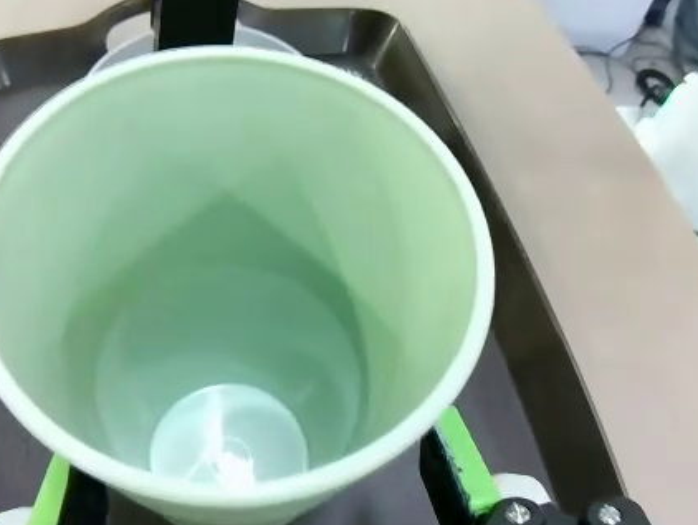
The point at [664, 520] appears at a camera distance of 9.7 in.
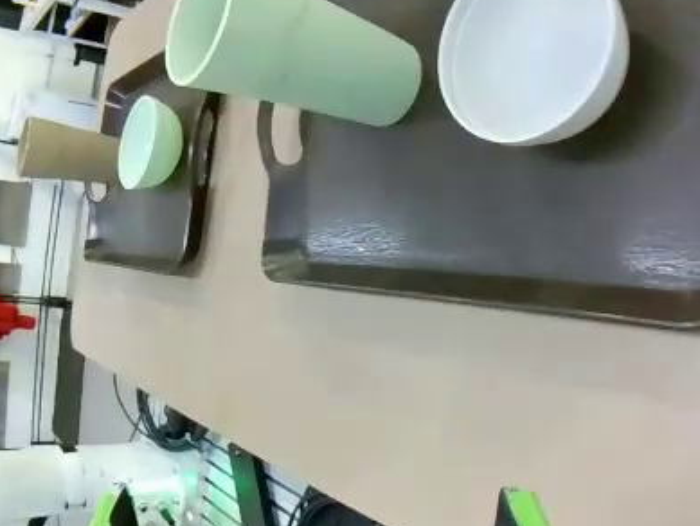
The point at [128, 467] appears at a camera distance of 36.5 in.
